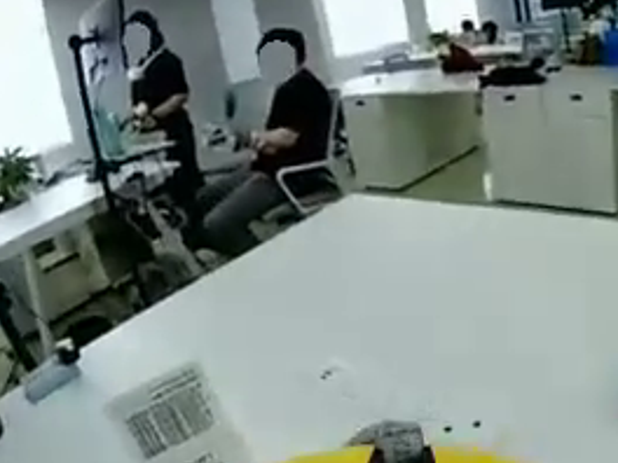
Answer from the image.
Which one is less deep in the scene, the spot at pixel <495, 419> or the spot at pixel <312, 185>? spot at pixel <495, 419>
Which has the lower depth value, the spot at pixel <179, 225> or the spot at pixel <609, 321>? spot at pixel <609, 321>
Can you tell me which is farther away, the spot at pixel <17, 351> or the spot at pixel <356, 379>? spot at pixel <17, 351>
Give the depth of the spot at pixel <359, 347> relative to the camera. (in cm) Roughly is fine. 70
